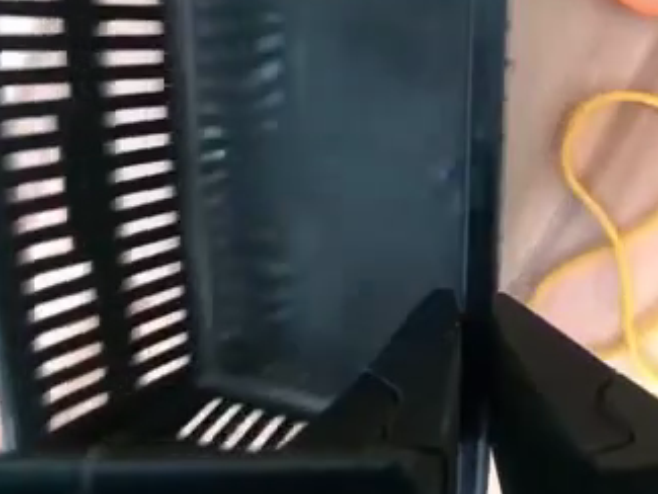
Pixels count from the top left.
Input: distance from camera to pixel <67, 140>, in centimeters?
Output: 15.0 cm
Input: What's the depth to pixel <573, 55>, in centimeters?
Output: 14.7 cm
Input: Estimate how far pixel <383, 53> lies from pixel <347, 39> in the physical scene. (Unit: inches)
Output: 0.4 in
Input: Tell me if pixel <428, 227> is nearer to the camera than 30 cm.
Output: yes
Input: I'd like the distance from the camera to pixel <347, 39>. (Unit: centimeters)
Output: 15.4 cm
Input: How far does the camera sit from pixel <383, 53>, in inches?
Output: 6.0 in
